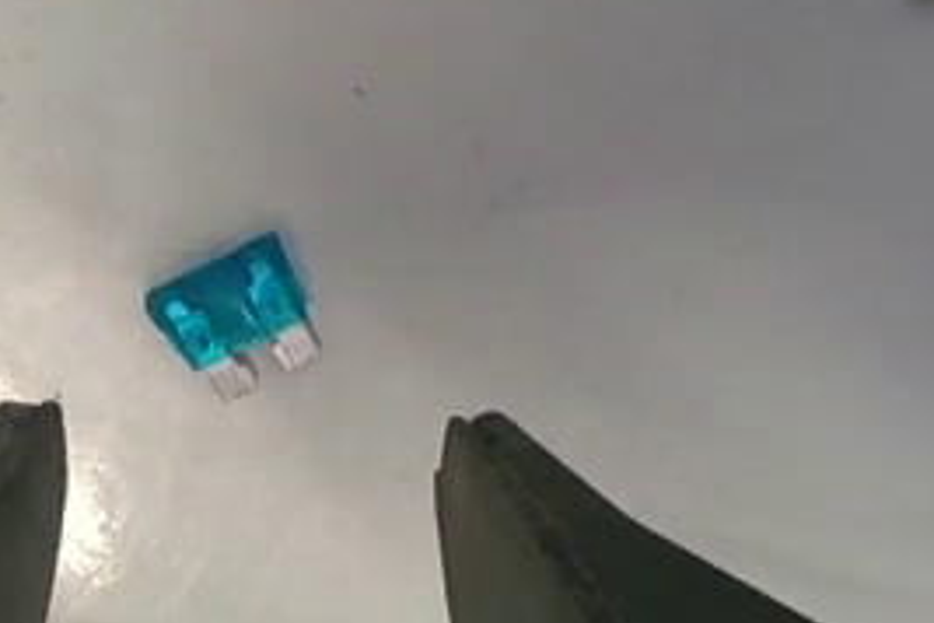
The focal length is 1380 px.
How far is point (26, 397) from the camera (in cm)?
18.2
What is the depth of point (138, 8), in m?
0.163
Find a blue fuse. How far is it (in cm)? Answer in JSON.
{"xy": [232, 309], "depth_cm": 17.6}
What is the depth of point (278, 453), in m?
0.188
